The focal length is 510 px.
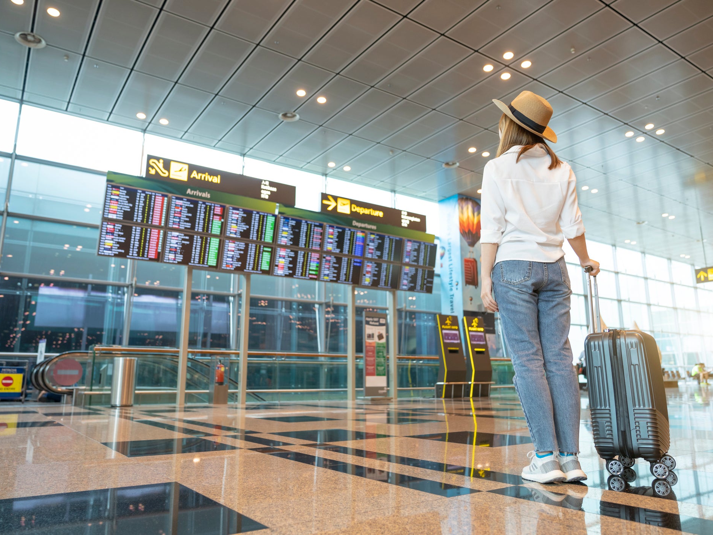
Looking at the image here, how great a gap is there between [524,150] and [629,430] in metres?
1.20

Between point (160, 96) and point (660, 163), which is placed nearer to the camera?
point (160, 96)

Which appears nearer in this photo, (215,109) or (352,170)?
(215,109)

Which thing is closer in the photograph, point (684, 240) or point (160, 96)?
point (160, 96)

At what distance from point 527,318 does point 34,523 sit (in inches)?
69.2

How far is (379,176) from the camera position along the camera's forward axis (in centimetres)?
1457

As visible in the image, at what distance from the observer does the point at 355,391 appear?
10810 millimetres

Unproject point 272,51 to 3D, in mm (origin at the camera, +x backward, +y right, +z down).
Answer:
(-8792, -1433, -3712)

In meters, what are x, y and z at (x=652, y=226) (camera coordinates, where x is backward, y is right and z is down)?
(-18.52, 10.98, -1.51)

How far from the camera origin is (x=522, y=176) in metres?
2.19

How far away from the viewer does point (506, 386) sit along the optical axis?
13876mm

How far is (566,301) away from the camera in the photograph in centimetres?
210

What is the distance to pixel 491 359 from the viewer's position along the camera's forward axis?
43.1 feet

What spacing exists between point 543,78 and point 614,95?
1685 millimetres

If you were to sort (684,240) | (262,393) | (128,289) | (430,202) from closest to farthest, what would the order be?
(262,393) < (128,289) < (430,202) < (684,240)

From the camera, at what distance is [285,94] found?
10.2 meters

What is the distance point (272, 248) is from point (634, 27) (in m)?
7.01

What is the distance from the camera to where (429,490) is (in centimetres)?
175

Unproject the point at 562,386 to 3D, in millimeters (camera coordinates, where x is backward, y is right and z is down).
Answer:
(-2004, 824, 477)

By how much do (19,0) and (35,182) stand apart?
489cm

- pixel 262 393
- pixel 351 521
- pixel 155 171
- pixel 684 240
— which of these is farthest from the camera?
pixel 684 240

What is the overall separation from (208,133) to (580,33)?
26.5ft

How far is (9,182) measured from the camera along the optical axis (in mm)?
11164
